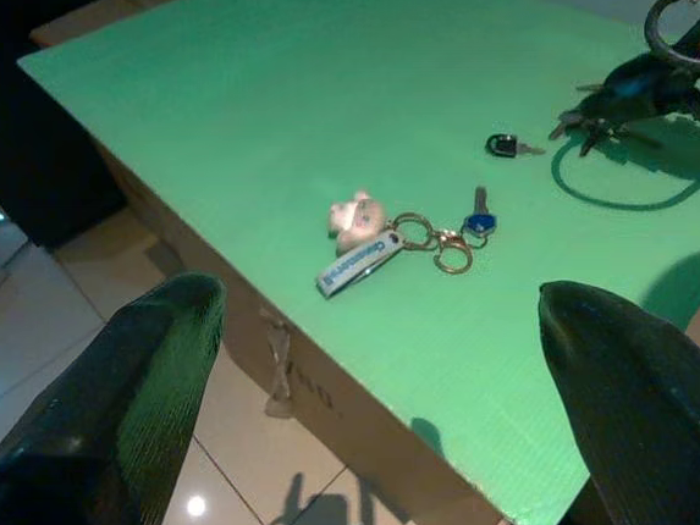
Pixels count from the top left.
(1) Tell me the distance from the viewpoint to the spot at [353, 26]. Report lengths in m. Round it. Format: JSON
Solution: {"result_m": 0.51}
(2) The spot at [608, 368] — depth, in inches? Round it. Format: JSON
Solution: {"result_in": 3}
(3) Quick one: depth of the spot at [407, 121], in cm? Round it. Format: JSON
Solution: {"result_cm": 40}
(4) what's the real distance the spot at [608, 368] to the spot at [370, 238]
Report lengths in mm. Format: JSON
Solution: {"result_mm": 232}
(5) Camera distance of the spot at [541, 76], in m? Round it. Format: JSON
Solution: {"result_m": 0.44}
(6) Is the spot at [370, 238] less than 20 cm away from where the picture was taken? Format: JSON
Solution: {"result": false}
